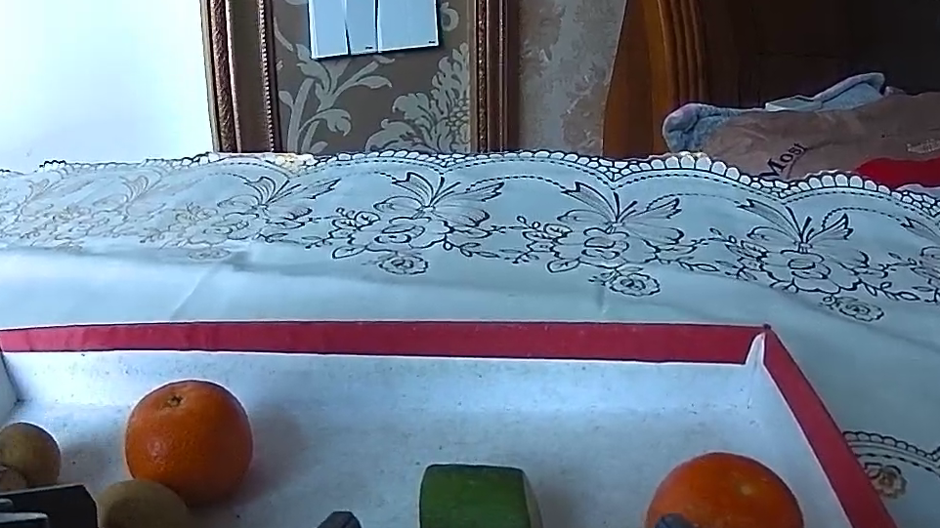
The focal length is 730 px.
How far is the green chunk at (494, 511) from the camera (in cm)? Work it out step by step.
Real size ≈ 3.0 cm
Endpoints: (419, 524), (537, 504)
Size in the image = √((537 − 419)² + (524 − 504)²) = 120 px
Distance = focal length × real size / size in the image = 730 × 3.0 / 120 = 18.2 cm
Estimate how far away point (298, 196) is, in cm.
49.3
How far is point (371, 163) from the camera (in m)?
0.54
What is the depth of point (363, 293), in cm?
35.4
